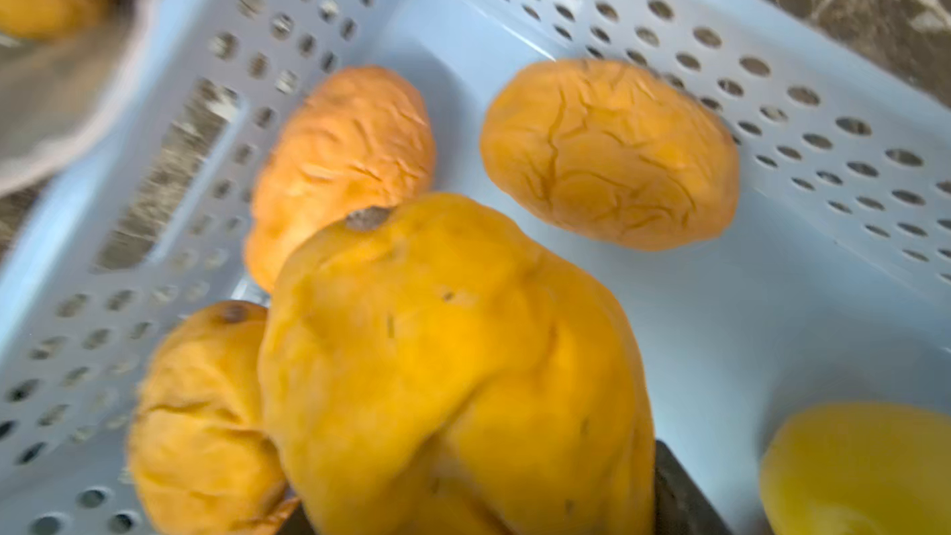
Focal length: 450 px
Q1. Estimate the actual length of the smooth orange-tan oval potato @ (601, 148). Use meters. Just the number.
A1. 0.086

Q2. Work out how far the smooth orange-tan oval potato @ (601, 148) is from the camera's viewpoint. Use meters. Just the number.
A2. 0.141

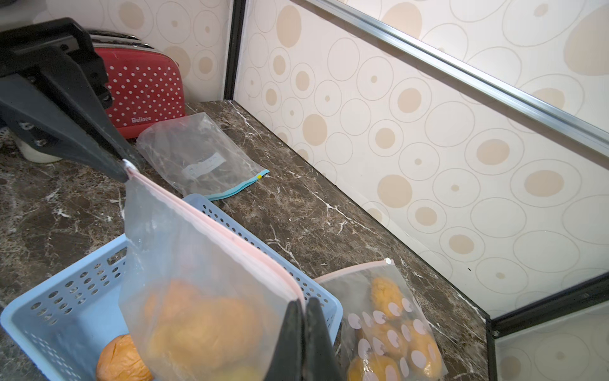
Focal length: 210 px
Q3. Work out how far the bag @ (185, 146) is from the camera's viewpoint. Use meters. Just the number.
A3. 0.576

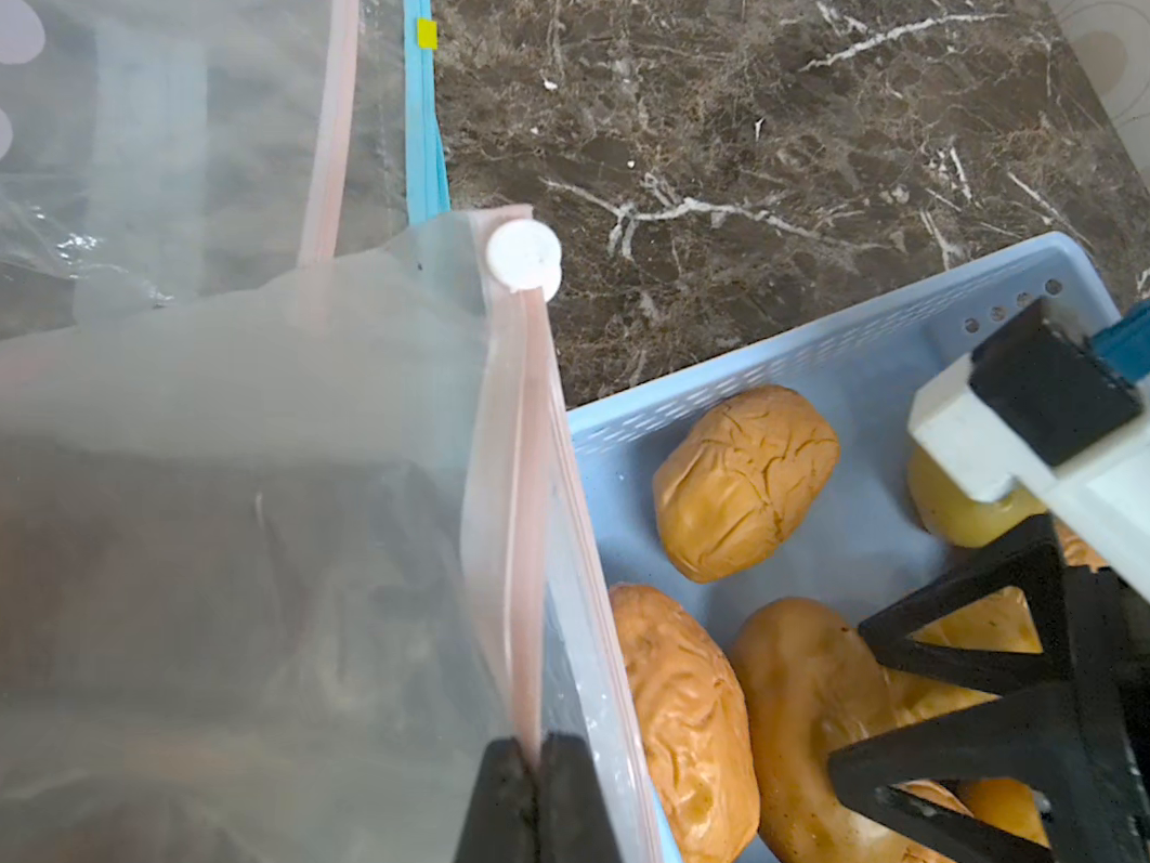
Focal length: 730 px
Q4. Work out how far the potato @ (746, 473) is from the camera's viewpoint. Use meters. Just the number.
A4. 0.277

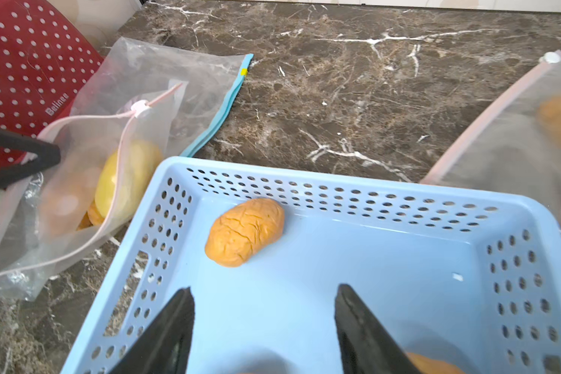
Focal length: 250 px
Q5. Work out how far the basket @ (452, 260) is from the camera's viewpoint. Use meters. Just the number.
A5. 0.243

